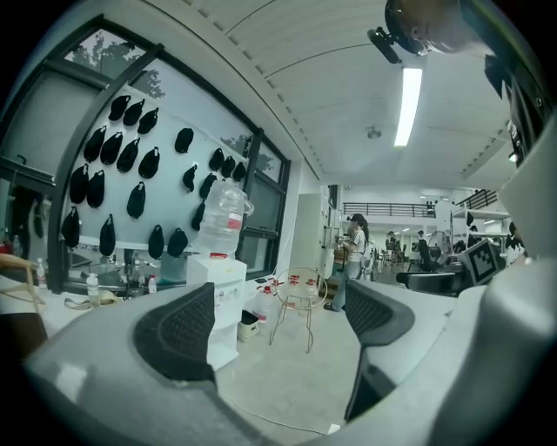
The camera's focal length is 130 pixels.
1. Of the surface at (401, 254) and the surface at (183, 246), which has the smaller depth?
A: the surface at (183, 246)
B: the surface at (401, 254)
A
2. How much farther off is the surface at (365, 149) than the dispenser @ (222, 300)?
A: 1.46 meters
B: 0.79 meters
A
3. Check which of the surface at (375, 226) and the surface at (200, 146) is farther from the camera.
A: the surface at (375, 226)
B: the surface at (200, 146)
A
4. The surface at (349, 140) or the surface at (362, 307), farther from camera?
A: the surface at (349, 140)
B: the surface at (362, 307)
A
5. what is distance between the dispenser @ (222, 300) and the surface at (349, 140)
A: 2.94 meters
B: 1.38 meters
A
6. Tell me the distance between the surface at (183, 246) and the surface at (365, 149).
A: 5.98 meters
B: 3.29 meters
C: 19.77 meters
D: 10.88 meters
B
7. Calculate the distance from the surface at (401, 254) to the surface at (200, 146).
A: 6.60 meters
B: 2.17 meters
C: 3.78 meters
A
